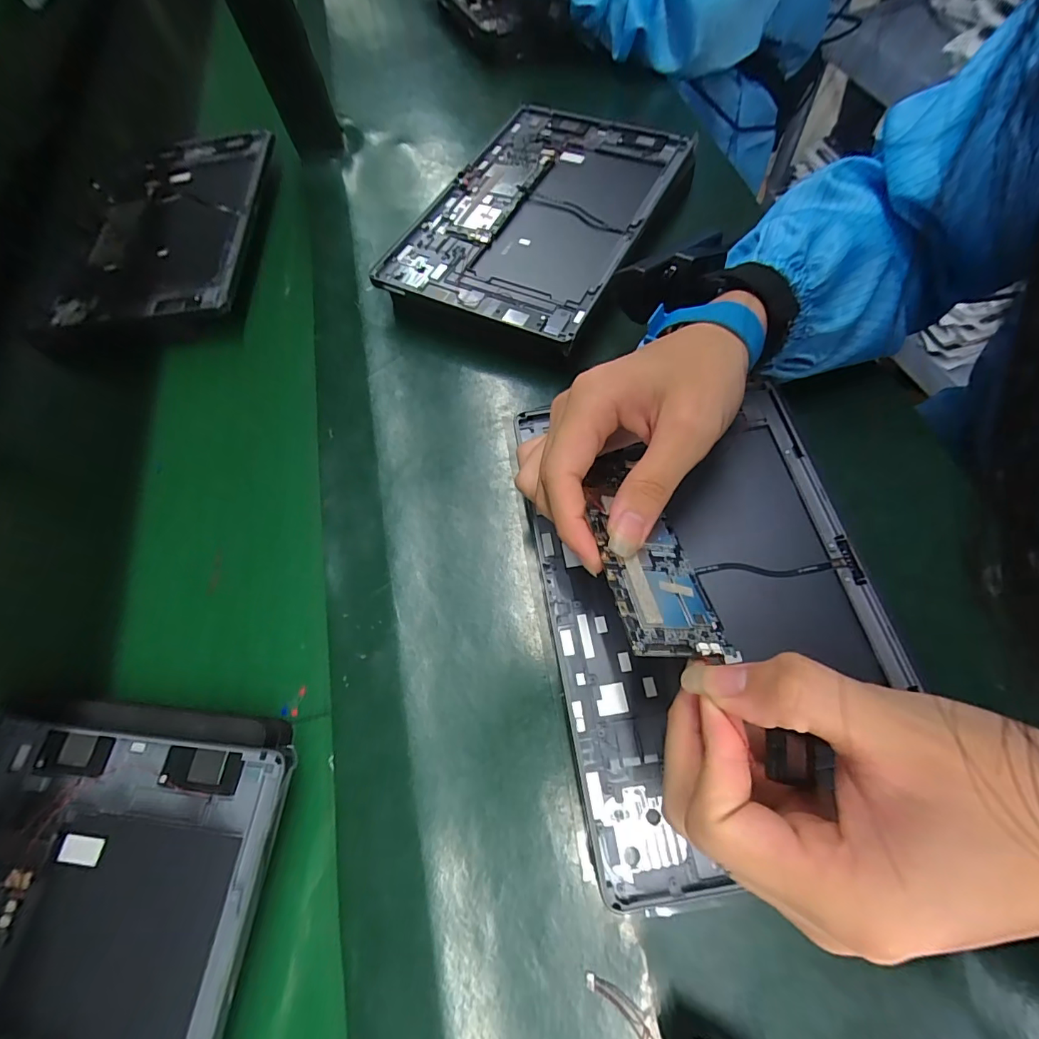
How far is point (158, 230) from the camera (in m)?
0.40
